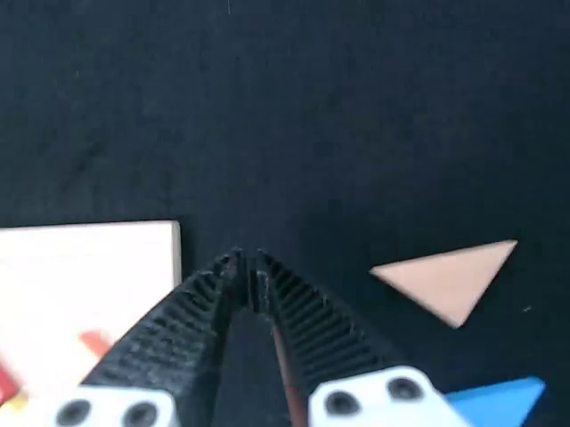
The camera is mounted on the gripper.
Q: The tray seen at (134,258) to the pale triangle seen at (450,281), how far? (Unit: inches)
A: Approximately 4.6 inches.
Q: Point (135,350) and the tray seen at (134,258): which of them is farther from the lens?
A: The tray seen at (134,258).
Q: the pale triangle seen at (450,281) further than 2 inches from cam
(yes/no)
A: Yes.
Q: Work out how far point (87,330) is from the camera's viewpoint. (Unit: inches)
A: Approximately 6.1 inches.
Q: quick q: point (223,99) under 9 inches from the cam? (yes/no)
A: Yes.
Q: Would you say point (31,257) sits under 10 inches away from the camera? (yes/no)
A: Yes.
Q: Range to point (525,175)? (Unit: inches)
A: Approximately 5.9 inches.
Q: depth of point (202,168)
(Unit: inches)
A: Approximately 6.2 inches.
